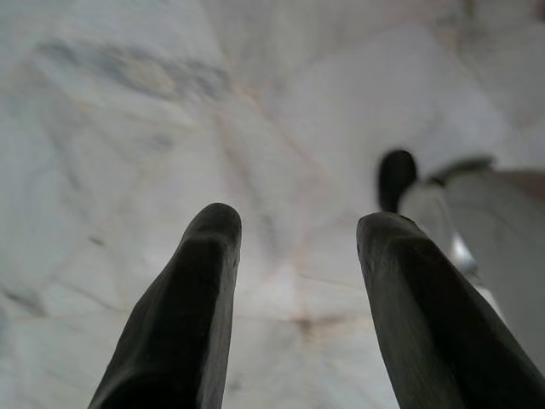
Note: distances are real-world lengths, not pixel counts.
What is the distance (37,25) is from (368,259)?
3.041 ft

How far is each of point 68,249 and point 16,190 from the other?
19.4 centimetres

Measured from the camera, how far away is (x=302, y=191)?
0.650 meters

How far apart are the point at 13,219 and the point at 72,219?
16.5cm

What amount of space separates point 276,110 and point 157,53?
24.5cm

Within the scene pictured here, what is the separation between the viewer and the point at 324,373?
712 millimetres

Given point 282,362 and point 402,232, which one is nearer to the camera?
point 402,232

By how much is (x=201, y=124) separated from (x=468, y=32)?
49.3cm

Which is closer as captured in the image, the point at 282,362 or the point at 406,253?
the point at 406,253

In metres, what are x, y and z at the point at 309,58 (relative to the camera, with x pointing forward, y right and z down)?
(0.610, 0.061, -0.257)

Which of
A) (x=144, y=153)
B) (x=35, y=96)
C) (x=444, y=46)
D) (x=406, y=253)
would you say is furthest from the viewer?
(x=35, y=96)

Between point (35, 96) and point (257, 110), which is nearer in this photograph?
point (257, 110)

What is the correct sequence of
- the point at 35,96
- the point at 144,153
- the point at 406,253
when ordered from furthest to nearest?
the point at 35,96, the point at 144,153, the point at 406,253

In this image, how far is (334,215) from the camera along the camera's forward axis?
2.132 feet

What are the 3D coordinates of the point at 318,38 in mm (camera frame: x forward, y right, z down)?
(603, 77, -289)

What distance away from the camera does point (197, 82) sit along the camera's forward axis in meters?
0.637

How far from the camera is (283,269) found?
26.73 inches

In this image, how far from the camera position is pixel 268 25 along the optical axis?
60.8 cm

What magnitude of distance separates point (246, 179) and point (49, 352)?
0.665 meters

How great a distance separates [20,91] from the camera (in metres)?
0.785

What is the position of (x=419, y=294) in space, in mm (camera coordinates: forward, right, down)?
(62, 26, 16)

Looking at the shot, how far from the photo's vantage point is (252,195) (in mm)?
662

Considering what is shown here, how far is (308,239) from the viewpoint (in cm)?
66.3
